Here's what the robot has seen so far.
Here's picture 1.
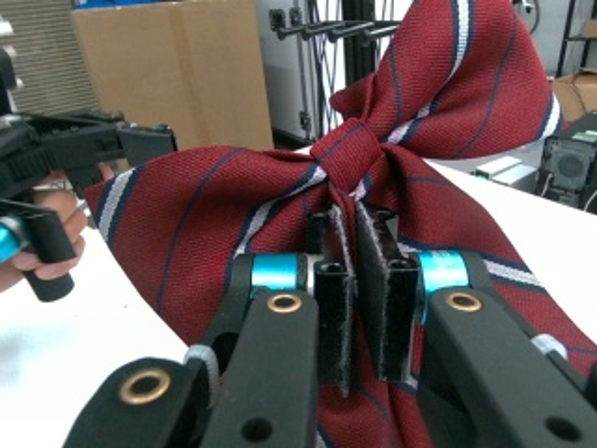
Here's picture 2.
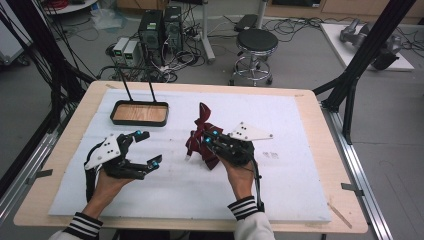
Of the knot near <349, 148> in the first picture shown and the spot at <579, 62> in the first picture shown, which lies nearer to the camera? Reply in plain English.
Of the knot near <349, 148> in the first picture shown and the spot at <579, 62> in the first picture shown, the shallower in depth is the knot near <349, 148> in the first picture shown.
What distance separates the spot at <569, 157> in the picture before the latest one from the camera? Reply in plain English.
The spot at <569, 157> in the picture before the latest one has a depth from the camera of 1356 mm.
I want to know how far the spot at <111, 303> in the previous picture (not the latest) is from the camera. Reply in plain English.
The distance between the lens and the spot at <111, 303> in the previous picture (not the latest) is 367 mm.
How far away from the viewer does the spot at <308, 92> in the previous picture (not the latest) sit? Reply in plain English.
Looking through the camera, the spot at <308, 92> in the previous picture (not the latest) is about 2124 mm away.
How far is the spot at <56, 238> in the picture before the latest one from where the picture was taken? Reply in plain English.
Along the camera's viewing axis, the spot at <56, 238> in the picture before the latest one is 164 mm out.
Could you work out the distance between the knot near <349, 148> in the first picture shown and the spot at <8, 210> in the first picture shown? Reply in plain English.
The segment joining the knot near <349, 148> in the first picture shown and the spot at <8, 210> in the first picture shown has a length of 153 mm.
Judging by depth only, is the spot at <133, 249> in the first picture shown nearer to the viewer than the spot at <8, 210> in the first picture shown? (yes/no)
yes
